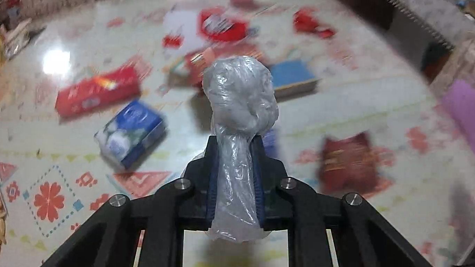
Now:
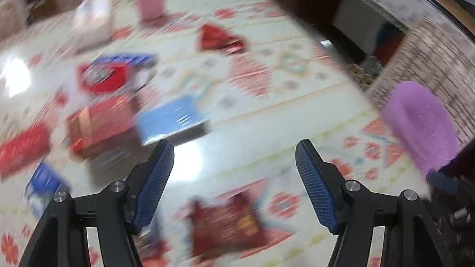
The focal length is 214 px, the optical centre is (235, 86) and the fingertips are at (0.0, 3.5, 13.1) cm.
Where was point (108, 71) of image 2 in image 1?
[228, 24]
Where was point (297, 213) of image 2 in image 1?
[395, 164]
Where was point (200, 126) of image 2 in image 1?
[313, 84]
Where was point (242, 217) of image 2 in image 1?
[366, 151]
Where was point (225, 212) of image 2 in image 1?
[354, 145]
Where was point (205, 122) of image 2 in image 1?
[318, 80]
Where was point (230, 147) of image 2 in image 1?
[337, 105]
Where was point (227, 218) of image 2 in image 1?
[356, 150]
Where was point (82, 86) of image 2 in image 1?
[201, 32]
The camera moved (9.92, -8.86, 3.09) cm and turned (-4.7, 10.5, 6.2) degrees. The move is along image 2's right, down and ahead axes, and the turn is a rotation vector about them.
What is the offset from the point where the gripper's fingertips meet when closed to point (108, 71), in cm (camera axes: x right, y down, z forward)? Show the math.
Same point in image 1: (228, 24)
Lens distortion: too large to triangulate
Depth by eye ≈ 25.2 cm
Right of the camera ≈ -17.2 cm
Down from the camera ≈ -2.1 cm
Offset = (right, down, depth) - fingertips = (-17.2, -2.1, 25.2) - (0.0, 3.5, 13.1) = (-17.2, -5.6, 12.1) cm
Would closing now pinch that exact spot? no
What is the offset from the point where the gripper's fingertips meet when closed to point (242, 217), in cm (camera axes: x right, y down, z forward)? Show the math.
Same point in image 1: (366, 151)
Lens distortion: too large to triangulate
Depth by eye ≈ 18.0 cm
Right of the camera ≈ 0.7 cm
Down from the camera ≈ 12.7 cm
Offset = (right, down, depth) - fingertips = (0.7, 12.7, 18.0) - (0.0, 3.5, 13.1) = (0.7, 9.2, 4.9) cm
Would closing now pinch that exact spot? no
